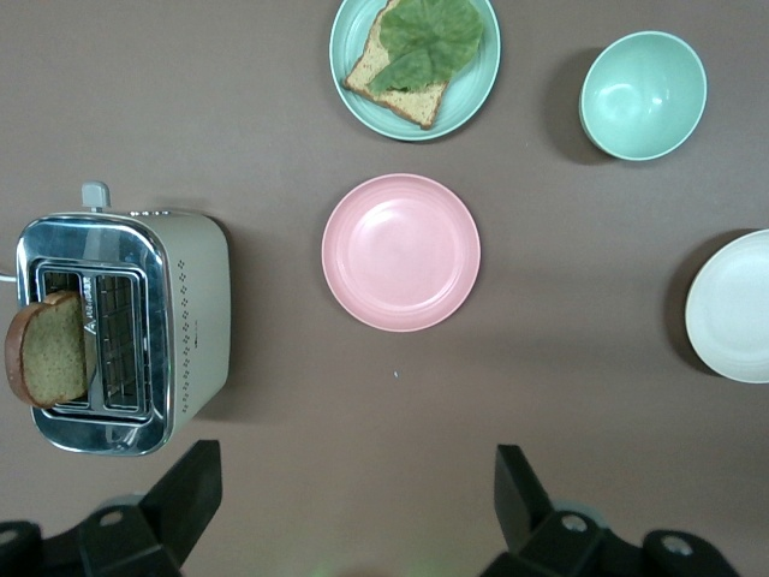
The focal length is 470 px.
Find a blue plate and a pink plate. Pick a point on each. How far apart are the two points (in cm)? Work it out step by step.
Blue plate: pixel (469, 90), depth ~ 55.1 cm
Pink plate: pixel (401, 245), depth ~ 60.3 cm
Offset across the image ~ 19.6 cm
Depth offset = 60.3 - 55.1 = 5.2 cm
Straight-line distance = sqrt(offset across the image**2 + depth offset**2) = sqrt(19.6**2 + 5.2**2) = 20.3 cm
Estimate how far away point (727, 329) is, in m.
0.580
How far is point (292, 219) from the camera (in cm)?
60.4
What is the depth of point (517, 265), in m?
0.599
